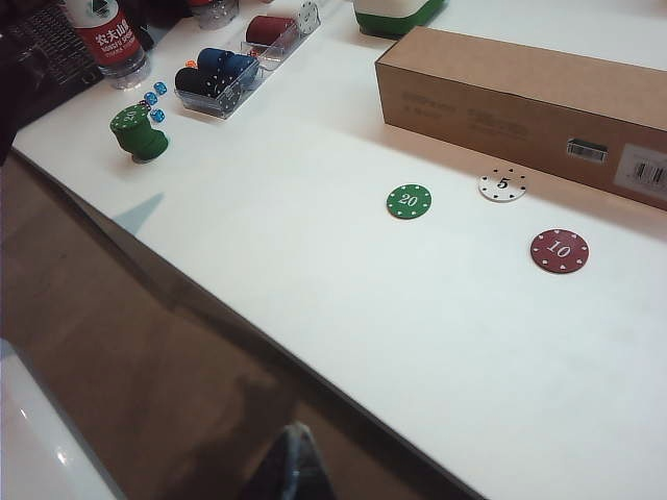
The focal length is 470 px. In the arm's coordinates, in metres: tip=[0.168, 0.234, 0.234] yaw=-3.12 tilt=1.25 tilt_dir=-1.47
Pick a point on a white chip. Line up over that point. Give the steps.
White chip: at (505, 184)
Going straight down, the gripper lands: below the picture
Error right in the picture ≈ 0.099 m
Error up in the picture ≈ 0.265 m
Picture right, in the arm's axes = (cos(yaw), sin(yaw)) = (cos(-3.12), sin(-3.12)) = (-1.000, -0.022)
Picture up, in the arm's axes = (-sin(yaw), cos(yaw)) = (0.022, -1.000)
Move = error right × picture right + error up × picture up = 0.099 × (-1.000, -0.022) + 0.265 × (0.022, -1.000) = (-0.093, -0.267) m
Target = tip + move = (0.168, 0.234) + (-0.093, -0.267) = (0.075, -0.033) m
Distance to move = √((-0.093)² + (-0.267)²) = 0.283 m
Lined up before moving (within 0.02 m)? 0.283 ≥ 0.02, so no
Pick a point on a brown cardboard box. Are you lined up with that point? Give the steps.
Brown cardboard box: at (577, 119)
Going straight down, the gripper lands: below the picture
Error right in the picture ≈ 0.147 m
Error up in the picture ≈ 0.262 m
Picture right, in the arm's axes = (cos(yaw), sin(yaw)) = (cos(-3.12), sin(-3.12)) = (-1.000, -0.022)
Picture up, in the arm's axes = (-sin(yaw), cos(yaw)) = (0.022, -1.000)
Move = error right × picture right + error up × picture up = 0.147 × (-1.000, -0.022) + 0.262 × (0.022, -1.000) = (-0.141, -0.265) m
Target = tip + move = (0.168, 0.234) + (-0.141, -0.265) = (0.027, -0.031) m
Distance to move = √((-0.141)² + (-0.265)²) = 0.300 m
Lined up (within 0.02 m)? 0.300 ≥ 0.02, so no
